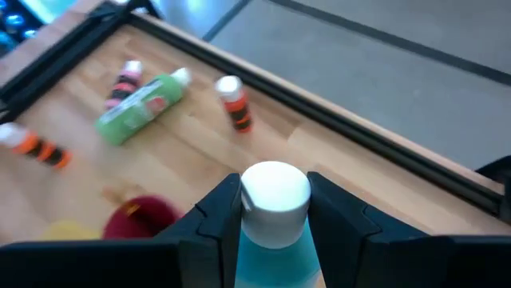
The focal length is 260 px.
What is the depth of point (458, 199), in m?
0.312
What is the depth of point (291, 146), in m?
0.377
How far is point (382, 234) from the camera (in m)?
0.061
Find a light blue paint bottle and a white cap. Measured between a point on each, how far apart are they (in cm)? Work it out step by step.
Light blue paint bottle: pixel (277, 257), depth ≈ 10.1 cm
White cap: pixel (275, 196), depth ≈ 9.2 cm
Gap in the image plane ≈ 2.6 cm
Depth gap = 10.1 − 9.2 = 0.9 cm
Straight-line distance = √(gap in the image plane² + depth gap²) = √(2.6² + 0.9²) = 2.8 cm
